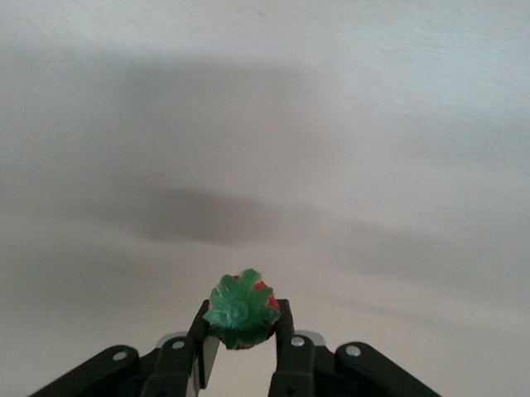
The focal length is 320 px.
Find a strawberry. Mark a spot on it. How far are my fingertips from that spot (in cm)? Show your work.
Where the fingertips would meet: at (246, 316), depth ≈ 16.4 cm
Strawberry: at (242, 314), depth ≈ 13.2 cm
Forward = object depth − fingertip depth = 13.2 − 16.4 = -3.2 cm
Right of the fingertips ≈ 0.1 cm
Down from the fingertips ≈ -1.2 cm
Distance = √(forward² + right² + down²) = √((-3.2)² + 0.1² + (-1.2)²) = 3.4 cm
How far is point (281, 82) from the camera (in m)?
0.211
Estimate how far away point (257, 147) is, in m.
0.230
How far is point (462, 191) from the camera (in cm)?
22.6
